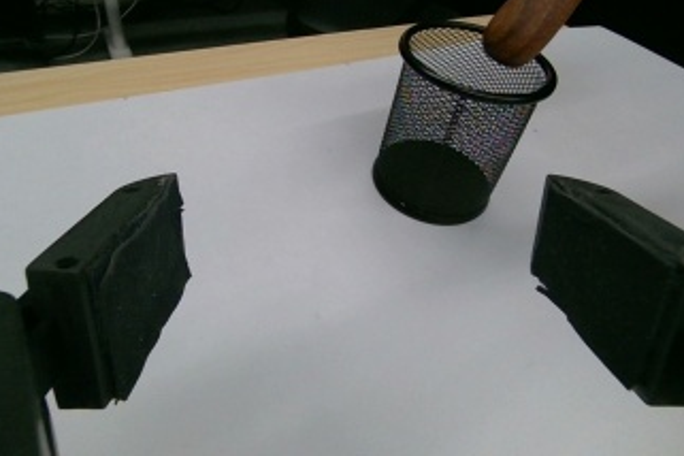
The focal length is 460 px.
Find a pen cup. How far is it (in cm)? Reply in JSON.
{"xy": [467, 99], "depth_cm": 23.5}
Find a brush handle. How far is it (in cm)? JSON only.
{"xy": [535, 11], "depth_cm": 21.5}
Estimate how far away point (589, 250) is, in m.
0.087
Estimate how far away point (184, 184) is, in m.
0.297
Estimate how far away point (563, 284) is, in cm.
9.5
